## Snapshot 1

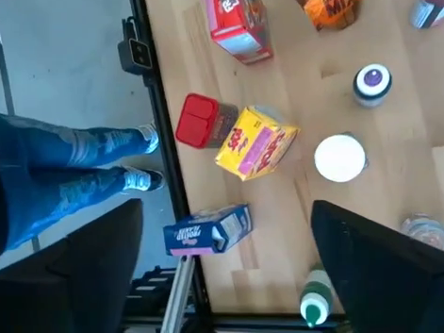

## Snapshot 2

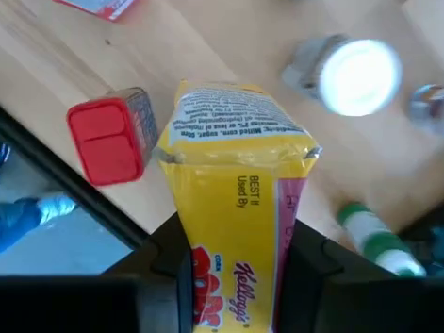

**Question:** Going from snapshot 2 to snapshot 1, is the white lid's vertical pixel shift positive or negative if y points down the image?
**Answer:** positive

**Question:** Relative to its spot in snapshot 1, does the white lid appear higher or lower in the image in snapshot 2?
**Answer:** higher

